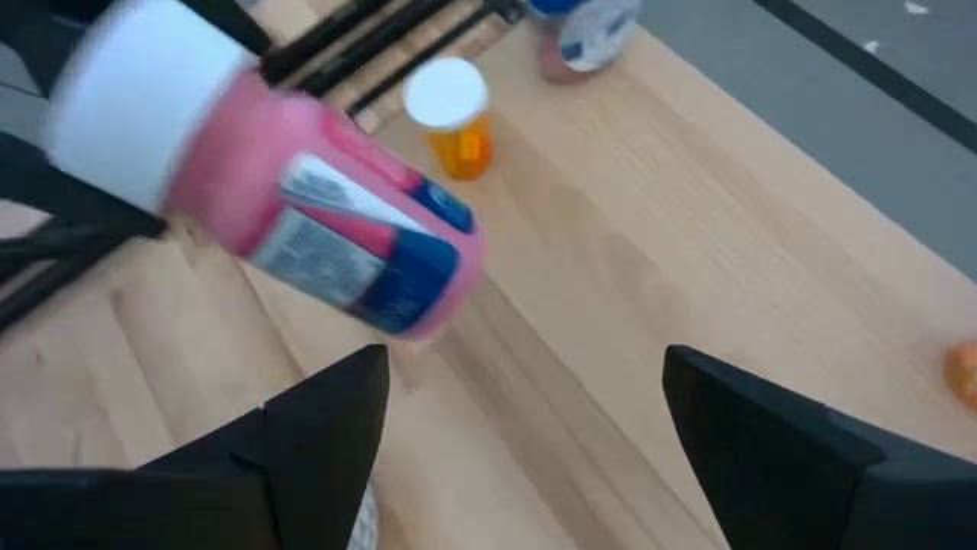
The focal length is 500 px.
Moving the white cap at (446, 90) over to the pink bottle at (222, 150) requires a horizontal shift in the frame to the left.
the depth move for the blue-capped bottle at (585, 28) to reach the pink bottle at (222, 150), relative to the camera, is closer
camera-frame move from the blue-capped bottle at (585, 28) to the white cap at (446, 90): 0.080m left, 0.045m down and 0.020m back
Toward the blue-capped bottle at (585, 28), the pink bottle at (222, 150) must move in the image in this vertical direction: up.
